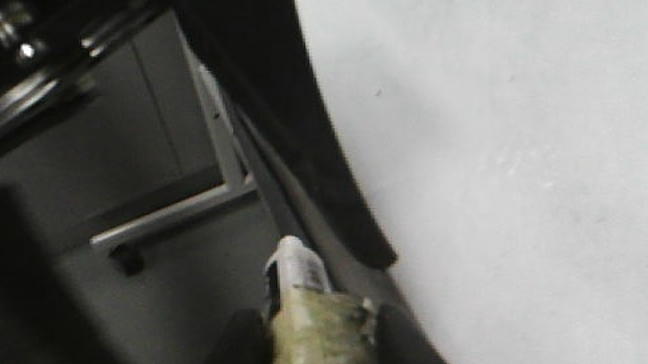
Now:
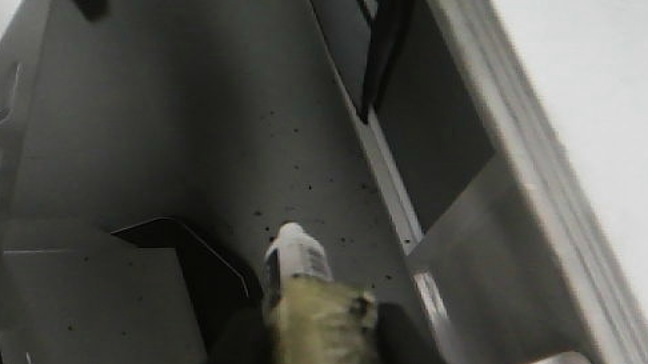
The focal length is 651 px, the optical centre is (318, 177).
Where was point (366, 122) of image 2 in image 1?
out of view
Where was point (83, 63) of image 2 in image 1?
out of view
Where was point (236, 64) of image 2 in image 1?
hidden
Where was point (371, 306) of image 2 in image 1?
on the gripper
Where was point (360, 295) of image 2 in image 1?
on the gripper
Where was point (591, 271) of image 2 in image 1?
out of view
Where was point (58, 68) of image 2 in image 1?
out of view
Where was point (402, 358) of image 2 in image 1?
on the gripper
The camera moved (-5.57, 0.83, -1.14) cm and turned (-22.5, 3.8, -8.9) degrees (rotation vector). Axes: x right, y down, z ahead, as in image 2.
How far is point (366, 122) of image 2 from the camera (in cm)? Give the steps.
Match in image 1: out of view, so can't triangulate
Depth ≈ 66.2 cm
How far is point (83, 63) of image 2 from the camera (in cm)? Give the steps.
Match in image 1: out of view, so can't triangulate
Depth ≈ 117.3 cm
